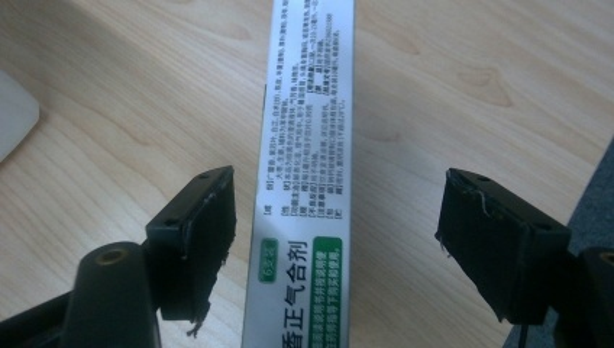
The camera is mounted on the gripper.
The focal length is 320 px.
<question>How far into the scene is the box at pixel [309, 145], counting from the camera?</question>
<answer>3.6 in</answer>
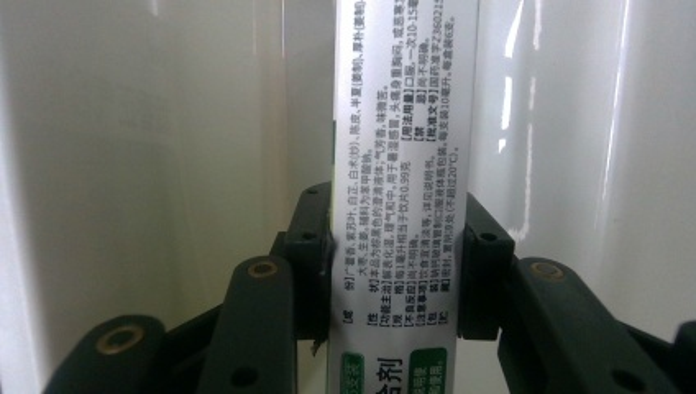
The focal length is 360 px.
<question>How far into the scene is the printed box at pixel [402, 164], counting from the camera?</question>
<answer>2.9 in</answer>
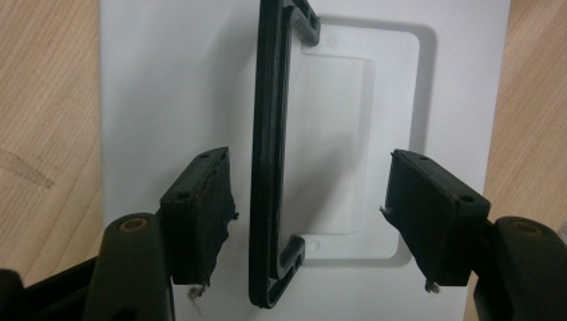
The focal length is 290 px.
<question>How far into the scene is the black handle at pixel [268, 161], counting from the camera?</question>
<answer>2.9 in</answer>
